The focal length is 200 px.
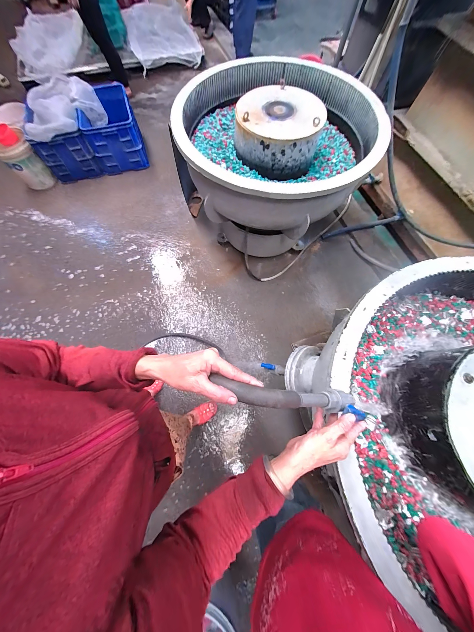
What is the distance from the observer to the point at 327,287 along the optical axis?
157.1cm

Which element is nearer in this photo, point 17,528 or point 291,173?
point 17,528

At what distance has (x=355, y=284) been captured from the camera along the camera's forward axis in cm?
153.8

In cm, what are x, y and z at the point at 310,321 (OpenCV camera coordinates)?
(52.7, 3.8, 147.2)

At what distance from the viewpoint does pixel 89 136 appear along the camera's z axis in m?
1.615

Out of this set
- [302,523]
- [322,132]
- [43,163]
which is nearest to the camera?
[302,523]

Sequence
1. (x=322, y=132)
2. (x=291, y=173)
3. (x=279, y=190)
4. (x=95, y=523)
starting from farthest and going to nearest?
(x=322, y=132) → (x=291, y=173) → (x=279, y=190) → (x=95, y=523)

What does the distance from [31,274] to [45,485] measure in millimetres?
2096

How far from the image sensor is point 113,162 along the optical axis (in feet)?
5.952

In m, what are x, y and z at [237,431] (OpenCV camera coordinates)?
(0.004, 0.692, 1.225)

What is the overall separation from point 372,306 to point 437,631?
2.000 feet

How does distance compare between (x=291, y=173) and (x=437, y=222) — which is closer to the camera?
(x=291, y=173)

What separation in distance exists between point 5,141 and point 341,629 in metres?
2.908

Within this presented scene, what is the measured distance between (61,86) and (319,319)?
2807 mm

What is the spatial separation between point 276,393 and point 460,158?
2.427 meters

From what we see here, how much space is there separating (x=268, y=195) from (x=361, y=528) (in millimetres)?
1049

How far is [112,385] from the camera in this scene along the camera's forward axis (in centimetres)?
32.0

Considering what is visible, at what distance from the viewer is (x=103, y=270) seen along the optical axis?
1579mm

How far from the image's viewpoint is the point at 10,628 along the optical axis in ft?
0.369

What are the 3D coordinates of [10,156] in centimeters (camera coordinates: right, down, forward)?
(-168.9, -118.8, 152.2)

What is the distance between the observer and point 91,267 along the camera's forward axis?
5.224 ft

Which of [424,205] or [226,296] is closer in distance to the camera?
[226,296]

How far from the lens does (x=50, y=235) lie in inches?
65.85
